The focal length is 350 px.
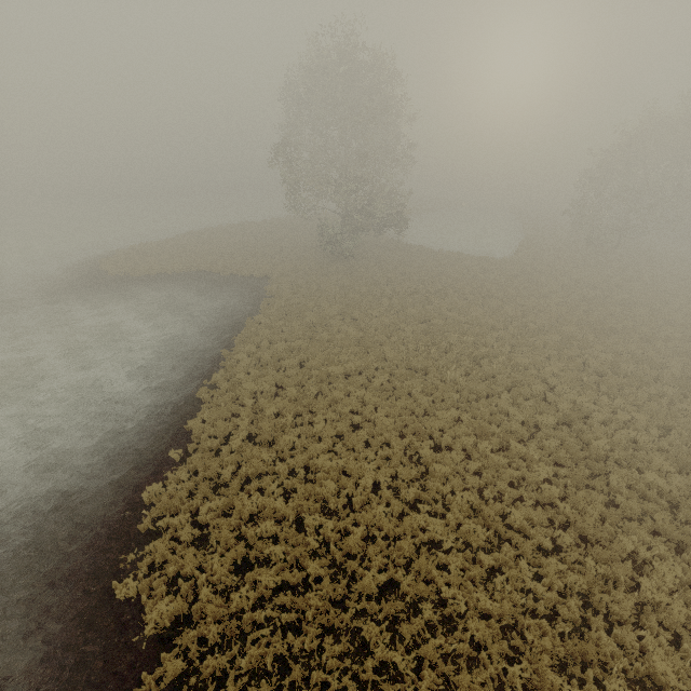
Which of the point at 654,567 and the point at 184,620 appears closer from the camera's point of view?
the point at 184,620

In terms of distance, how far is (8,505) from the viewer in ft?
36.9

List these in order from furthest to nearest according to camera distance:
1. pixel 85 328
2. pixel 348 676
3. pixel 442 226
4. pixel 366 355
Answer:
pixel 442 226 > pixel 85 328 > pixel 366 355 > pixel 348 676

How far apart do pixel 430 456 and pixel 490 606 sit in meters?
4.78

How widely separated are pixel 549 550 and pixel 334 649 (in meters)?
6.73

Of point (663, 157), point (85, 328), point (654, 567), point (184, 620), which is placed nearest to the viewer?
point (184, 620)

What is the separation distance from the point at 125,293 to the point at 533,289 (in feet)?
107

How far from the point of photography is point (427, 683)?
24.3 ft

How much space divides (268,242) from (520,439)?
1365 inches

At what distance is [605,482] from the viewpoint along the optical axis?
11.9m

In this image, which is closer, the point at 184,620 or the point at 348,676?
the point at 348,676

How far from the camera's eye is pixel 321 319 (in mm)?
22578

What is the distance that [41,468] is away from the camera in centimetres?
1257

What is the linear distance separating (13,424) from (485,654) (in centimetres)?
1874

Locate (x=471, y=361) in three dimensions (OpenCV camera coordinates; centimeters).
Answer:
(643, 80, 1766)

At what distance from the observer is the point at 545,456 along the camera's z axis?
42.5ft

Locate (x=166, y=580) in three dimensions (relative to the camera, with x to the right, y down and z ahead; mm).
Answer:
(-4792, 6298, 9266)

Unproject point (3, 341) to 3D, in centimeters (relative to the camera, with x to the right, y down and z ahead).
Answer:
(-2017, -22, 2039)

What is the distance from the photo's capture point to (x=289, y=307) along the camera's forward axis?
23547 mm

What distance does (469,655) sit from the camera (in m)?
8.04
